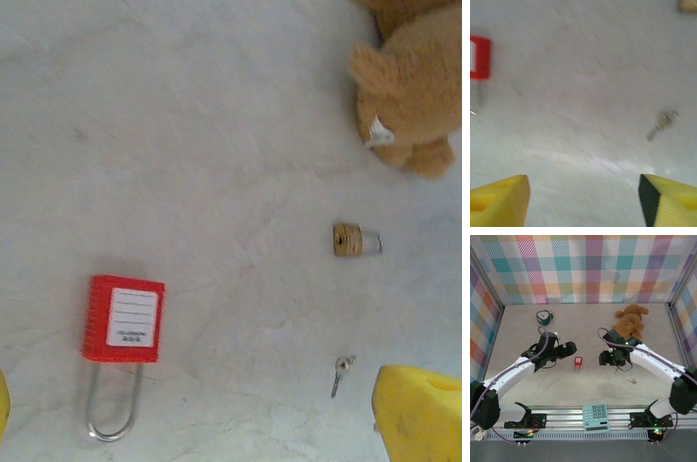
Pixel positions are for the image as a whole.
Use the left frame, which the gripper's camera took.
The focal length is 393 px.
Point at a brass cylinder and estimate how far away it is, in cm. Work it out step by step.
Pixel: (357, 240)
Edges: (357, 224), (357, 256)
Size in pixels = 256 - 224 = 32 px
Physical size ≈ 2.9 cm
Depth = focal length · physical size / size in pixels = 393 · 2.9 / 32 = 35.6 cm
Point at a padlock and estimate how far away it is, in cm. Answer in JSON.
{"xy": [121, 316], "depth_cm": 20.8}
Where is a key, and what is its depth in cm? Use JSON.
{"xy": [342, 373], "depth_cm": 34.3}
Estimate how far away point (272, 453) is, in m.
0.287
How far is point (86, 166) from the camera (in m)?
0.226
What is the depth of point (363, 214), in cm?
38.5
